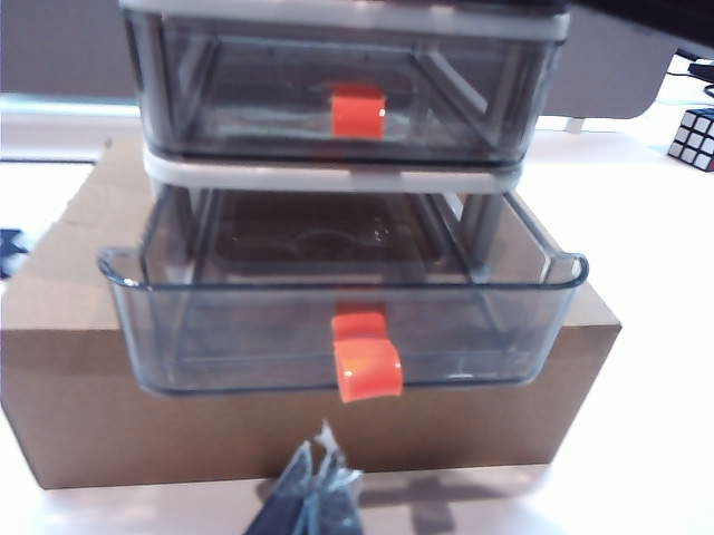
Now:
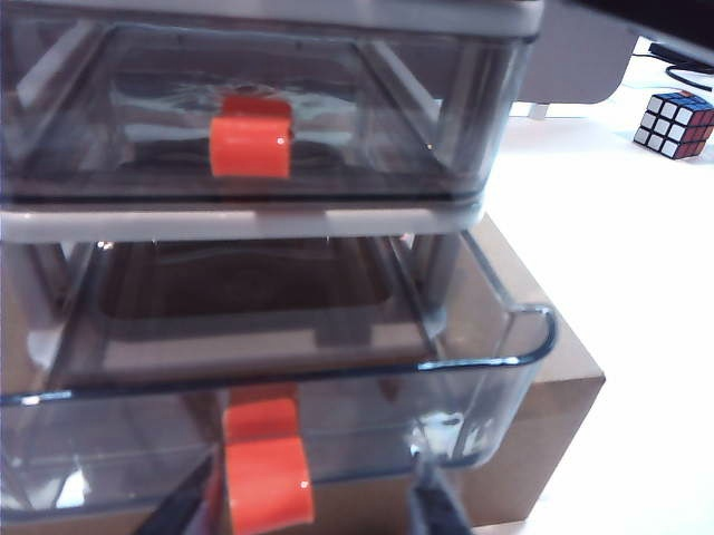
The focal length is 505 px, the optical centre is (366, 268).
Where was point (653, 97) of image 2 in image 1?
[687, 112]
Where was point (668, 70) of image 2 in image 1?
[706, 89]
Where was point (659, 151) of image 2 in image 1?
[692, 163]
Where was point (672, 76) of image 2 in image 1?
[709, 94]
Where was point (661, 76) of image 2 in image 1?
[697, 94]
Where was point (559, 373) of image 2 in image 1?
[584, 320]
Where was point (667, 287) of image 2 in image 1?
[694, 283]
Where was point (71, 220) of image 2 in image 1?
[223, 171]
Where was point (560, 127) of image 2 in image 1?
[595, 140]
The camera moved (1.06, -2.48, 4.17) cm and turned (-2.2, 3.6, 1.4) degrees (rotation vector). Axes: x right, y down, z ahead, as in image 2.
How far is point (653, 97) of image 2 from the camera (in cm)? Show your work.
Match in image 1: (687, 112)
Lens distortion: small
Corrected for the turn = (687, 112) rotated by (2.2, -3.6, -1.4) degrees = (644, 89)
Parallax in x = 644 - 653 = -9 px, too small to triangulate
Depth by eye ~ 60.2 cm
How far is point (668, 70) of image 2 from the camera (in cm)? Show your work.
Match in image 1: (706, 89)
Lens distortion: small
Corrected for the turn = (706, 89) rotated by (2.2, -3.6, -1.4) degrees = (662, 67)
Parallax in x = 662 - 668 = -6 px, too small to triangulate
Depth by eye ~ 100.5 cm
